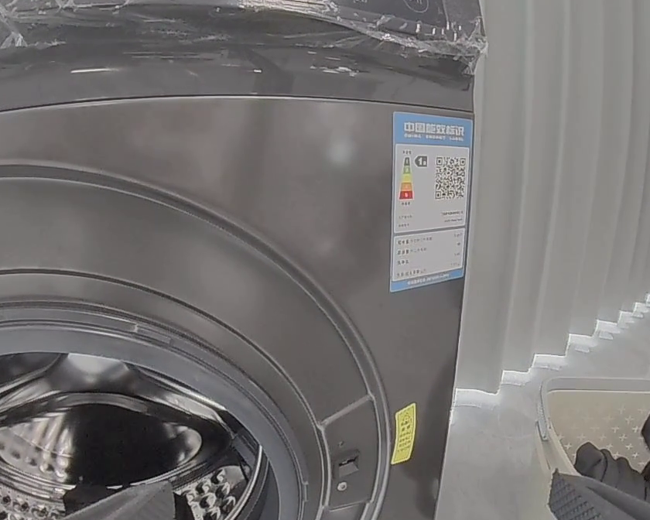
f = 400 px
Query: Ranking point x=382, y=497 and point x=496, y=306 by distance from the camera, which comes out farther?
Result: point x=496, y=306
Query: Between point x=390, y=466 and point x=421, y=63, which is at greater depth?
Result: point x=390, y=466
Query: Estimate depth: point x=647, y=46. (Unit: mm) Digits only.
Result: 1120
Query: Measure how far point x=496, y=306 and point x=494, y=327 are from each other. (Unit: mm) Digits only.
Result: 62
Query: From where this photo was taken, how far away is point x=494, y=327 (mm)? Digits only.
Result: 1003
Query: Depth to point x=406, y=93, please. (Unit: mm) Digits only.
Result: 218
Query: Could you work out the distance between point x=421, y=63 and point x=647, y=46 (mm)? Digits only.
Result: 1602
